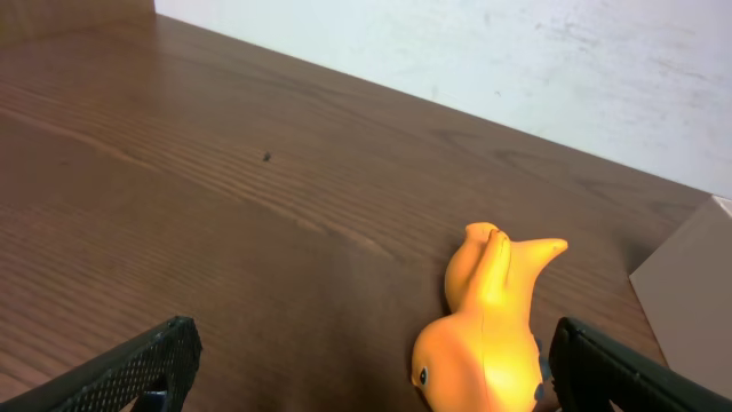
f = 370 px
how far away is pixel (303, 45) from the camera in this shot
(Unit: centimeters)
58.3 centimeters
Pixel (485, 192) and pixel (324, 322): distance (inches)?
9.7 inches
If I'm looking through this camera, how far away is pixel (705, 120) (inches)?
19.2 inches
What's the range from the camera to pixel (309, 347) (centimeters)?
23.7 centimeters
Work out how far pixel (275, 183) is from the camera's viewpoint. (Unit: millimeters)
354 millimeters
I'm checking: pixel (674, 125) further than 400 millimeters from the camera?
yep
